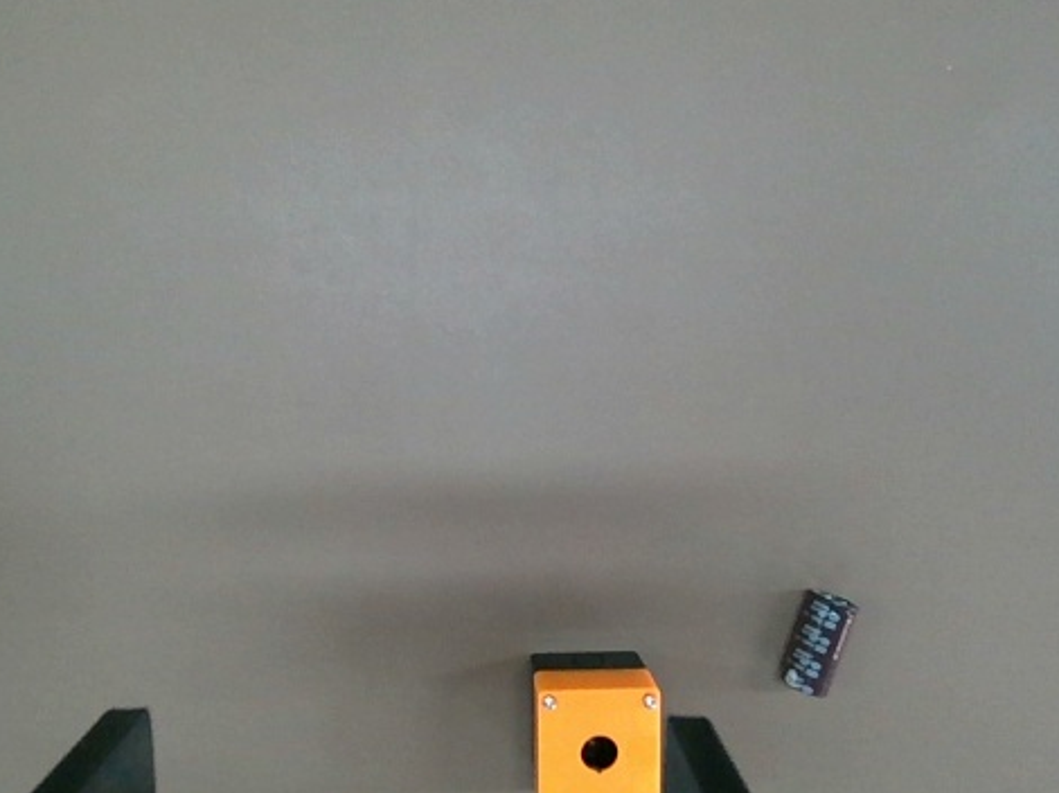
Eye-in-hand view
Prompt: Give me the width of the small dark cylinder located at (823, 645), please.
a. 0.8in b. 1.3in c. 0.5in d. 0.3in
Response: b

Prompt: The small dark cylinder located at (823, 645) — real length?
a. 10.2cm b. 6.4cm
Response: b

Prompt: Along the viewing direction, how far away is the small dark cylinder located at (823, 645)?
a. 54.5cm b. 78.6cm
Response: a

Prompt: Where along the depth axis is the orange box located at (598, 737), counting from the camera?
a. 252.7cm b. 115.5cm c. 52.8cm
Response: c

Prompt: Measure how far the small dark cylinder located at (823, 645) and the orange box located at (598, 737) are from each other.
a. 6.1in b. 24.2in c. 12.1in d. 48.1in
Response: a

